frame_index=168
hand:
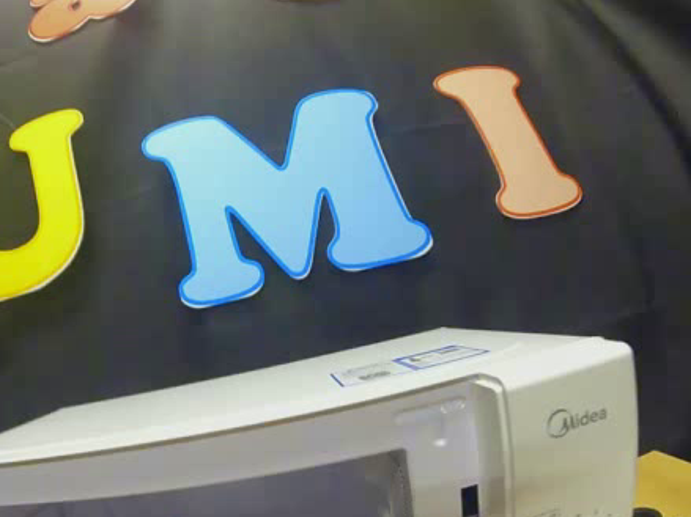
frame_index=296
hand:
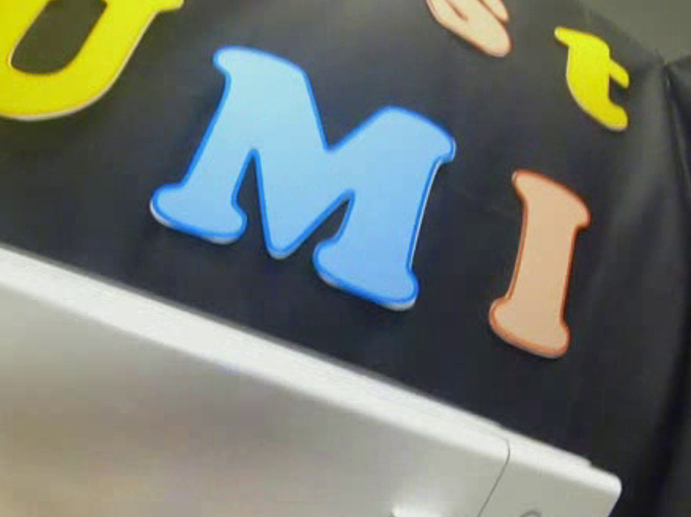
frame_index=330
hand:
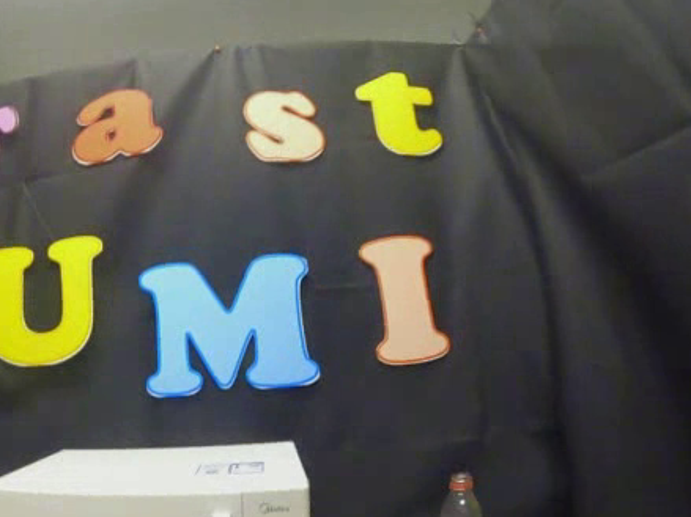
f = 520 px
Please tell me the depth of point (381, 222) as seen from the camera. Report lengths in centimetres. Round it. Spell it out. One hundred thirteen centimetres
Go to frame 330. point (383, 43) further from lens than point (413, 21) No
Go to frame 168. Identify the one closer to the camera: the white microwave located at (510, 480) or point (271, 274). The white microwave located at (510, 480)
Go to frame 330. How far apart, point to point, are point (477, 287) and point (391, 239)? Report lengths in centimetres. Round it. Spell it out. Twenty-two centimetres
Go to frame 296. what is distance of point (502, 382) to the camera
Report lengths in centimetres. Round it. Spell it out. Sixty-six centimetres
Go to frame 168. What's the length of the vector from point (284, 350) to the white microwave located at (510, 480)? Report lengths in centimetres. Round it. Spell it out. Forty-seven centimetres
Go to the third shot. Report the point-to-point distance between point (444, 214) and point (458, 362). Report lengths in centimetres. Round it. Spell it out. Thirty-seven centimetres
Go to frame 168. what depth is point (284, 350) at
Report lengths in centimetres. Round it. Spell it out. Sixty-three centimetres
